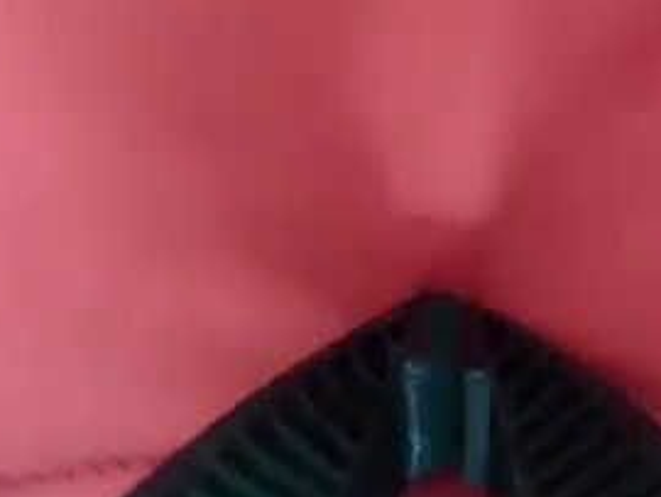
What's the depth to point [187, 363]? 13.7 cm
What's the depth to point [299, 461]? 10.6 cm
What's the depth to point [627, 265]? 12.1 cm
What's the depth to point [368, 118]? 12.0 cm
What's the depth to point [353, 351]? 11.9 cm
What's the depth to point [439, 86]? 11.7 cm
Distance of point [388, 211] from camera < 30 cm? Yes
